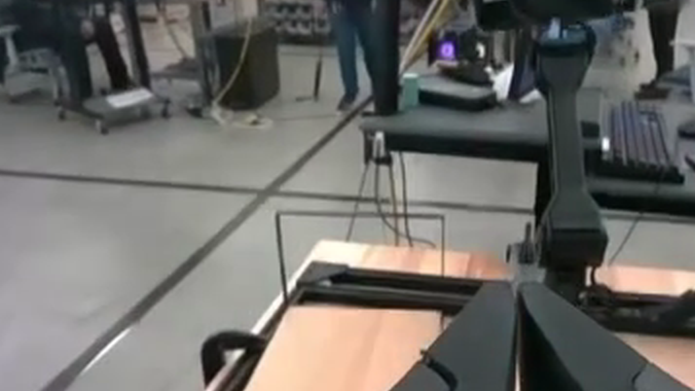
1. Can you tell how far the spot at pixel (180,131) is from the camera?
402 centimeters from the camera.
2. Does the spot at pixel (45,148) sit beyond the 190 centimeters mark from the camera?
yes
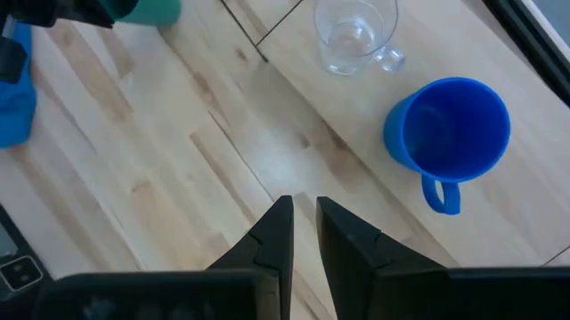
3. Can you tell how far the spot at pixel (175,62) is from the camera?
41 centimeters from the camera.
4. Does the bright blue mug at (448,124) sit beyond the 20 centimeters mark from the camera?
yes
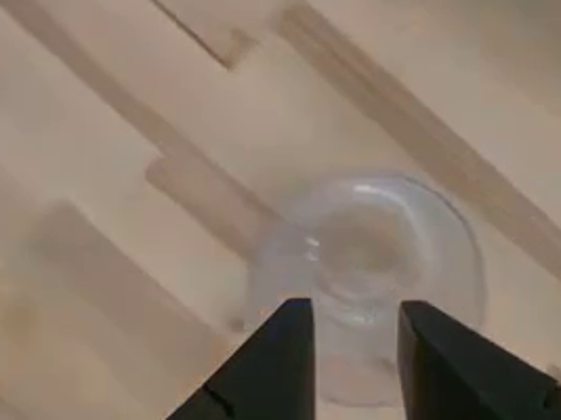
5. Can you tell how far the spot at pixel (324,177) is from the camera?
29 centimeters from the camera.
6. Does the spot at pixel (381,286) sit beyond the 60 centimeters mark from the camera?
no
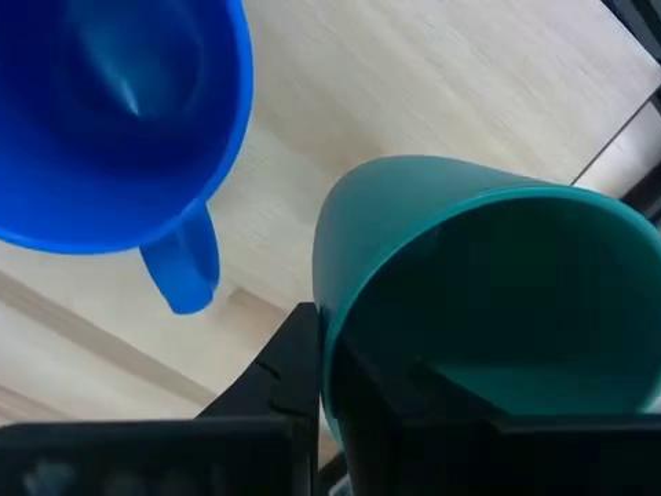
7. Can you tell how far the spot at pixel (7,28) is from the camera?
14 centimeters from the camera.
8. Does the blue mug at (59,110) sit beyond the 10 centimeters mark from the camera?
yes
